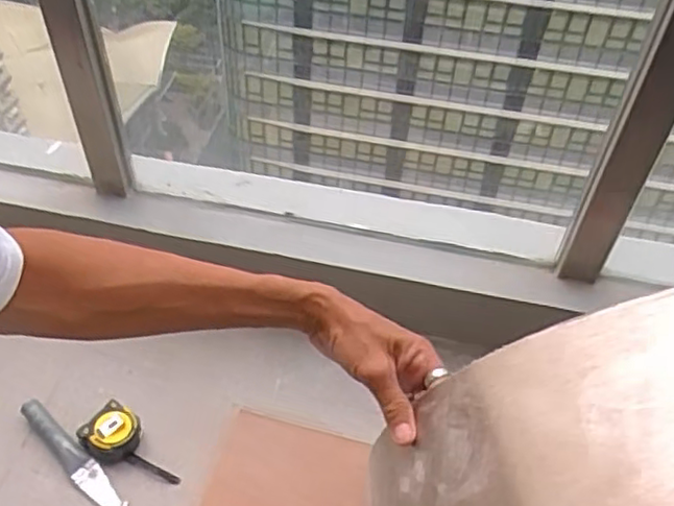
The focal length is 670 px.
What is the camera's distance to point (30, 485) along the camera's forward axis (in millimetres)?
841

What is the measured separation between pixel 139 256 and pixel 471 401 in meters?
0.261

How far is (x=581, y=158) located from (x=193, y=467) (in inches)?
24.31

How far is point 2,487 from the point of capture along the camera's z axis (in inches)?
32.99

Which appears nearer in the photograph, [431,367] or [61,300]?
[61,300]

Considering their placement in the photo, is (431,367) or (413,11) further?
(431,367)

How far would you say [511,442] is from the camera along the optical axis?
427mm

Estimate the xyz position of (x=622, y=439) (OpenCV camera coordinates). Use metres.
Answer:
(0.160, 0.105, 0.385)

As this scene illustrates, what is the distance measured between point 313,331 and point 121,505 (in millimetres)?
460

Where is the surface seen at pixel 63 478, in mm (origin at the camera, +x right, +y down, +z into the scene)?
(-354, 291, 849)

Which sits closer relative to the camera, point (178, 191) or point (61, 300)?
point (61, 300)

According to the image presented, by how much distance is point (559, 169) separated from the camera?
533 mm

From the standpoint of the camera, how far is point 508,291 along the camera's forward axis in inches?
36.90

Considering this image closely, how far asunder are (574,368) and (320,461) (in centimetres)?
50.9

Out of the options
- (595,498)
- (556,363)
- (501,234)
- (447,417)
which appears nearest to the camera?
(595,498)

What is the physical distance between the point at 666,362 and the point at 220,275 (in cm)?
30.4

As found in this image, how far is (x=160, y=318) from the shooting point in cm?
50.6

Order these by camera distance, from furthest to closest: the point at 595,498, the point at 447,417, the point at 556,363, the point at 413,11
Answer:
the point at 447,417 → the point at 556,363 → the point at 595,498 → the point at 413,11

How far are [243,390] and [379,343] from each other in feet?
1.556

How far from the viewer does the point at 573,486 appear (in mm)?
387

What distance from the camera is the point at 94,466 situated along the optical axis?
33.57 inches

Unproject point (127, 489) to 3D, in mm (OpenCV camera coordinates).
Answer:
(-266, 301, 838)

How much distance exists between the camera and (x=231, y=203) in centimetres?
102.2
